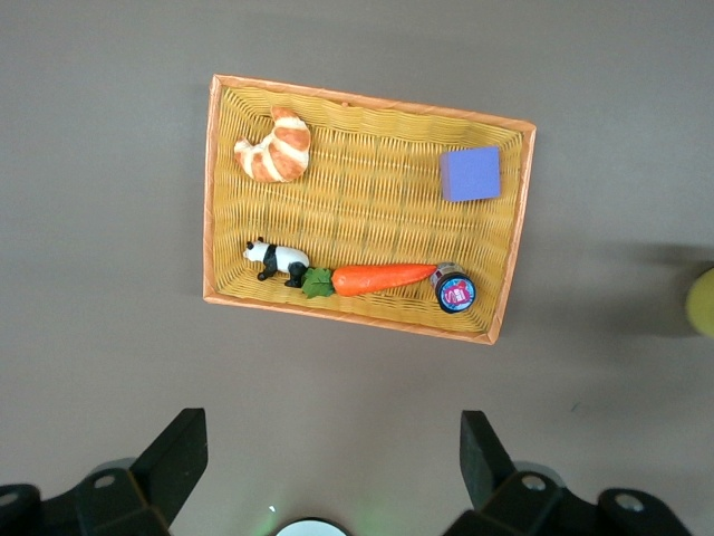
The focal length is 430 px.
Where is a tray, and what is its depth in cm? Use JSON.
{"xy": [369, 207], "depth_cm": 59.8}
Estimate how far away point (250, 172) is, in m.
0.558
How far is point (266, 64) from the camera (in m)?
0.566
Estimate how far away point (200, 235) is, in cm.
61.5
